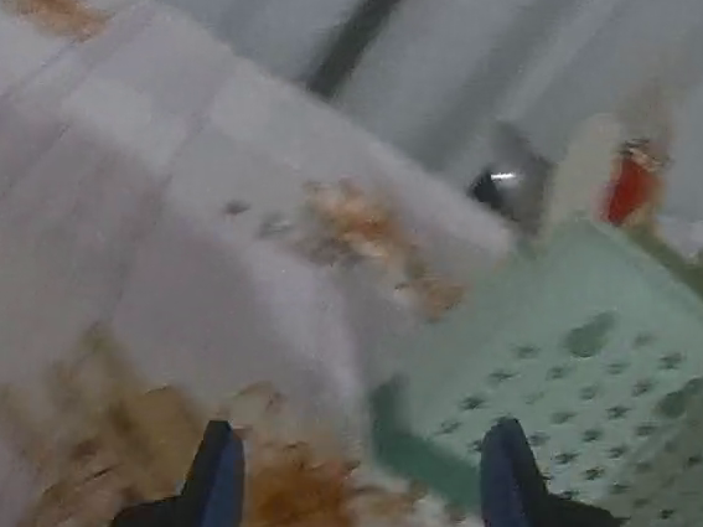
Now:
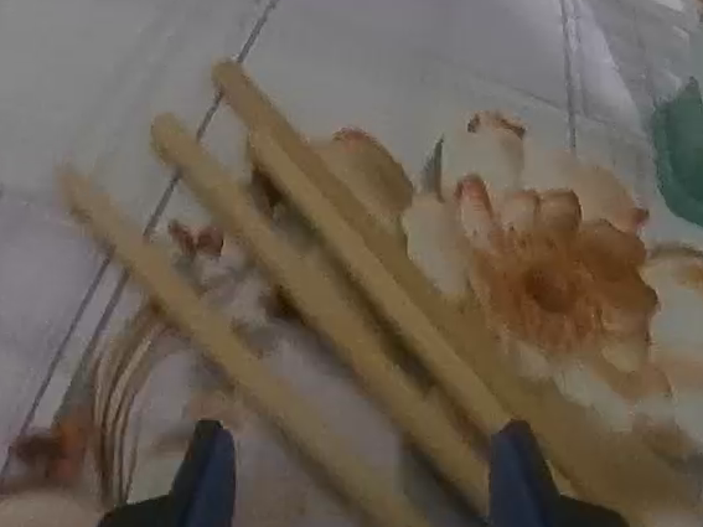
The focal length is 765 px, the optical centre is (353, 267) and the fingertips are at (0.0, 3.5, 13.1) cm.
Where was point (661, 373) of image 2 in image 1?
out of view
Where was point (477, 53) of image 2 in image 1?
[256, 333]
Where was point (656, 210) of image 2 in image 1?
[364, 461]
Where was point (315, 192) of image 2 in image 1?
[154, 427]
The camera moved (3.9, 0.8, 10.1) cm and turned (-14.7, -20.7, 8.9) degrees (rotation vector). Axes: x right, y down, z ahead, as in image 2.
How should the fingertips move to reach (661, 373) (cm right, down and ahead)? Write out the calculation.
Match in image 1: out of view, so can't triangulate
Estimated depth ~ 17.1 cm
Right of the camera ~ 7.4 cm
Down from the camera ~ 2.5 cm
From the fingertips = (right, down, depth) - fingertips = (7.4, 2.5, 17.1) - (0.0, 3.5, 13.1) = (7.4, -1.0, 4.0) cm
If I closed now, would that point be between the fingertips? no
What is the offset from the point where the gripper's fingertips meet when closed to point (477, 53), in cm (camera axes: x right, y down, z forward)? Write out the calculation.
Match in image 1: (256, 333)
Lens distortion: too large to triangulate
Estimated depth ~ 23.8 cm
Right of the camera ~ 4.0 cm
Down from the camera ~ -6.9 cm
From the fingertips = (right, down, depth) - fingertips = (4.0, -6.9, 23.8) - (0.0, 3.5, 13.1) = (4.0, -10.4, 10.7) cm
If I closed now, would that point be between the fingertips? no
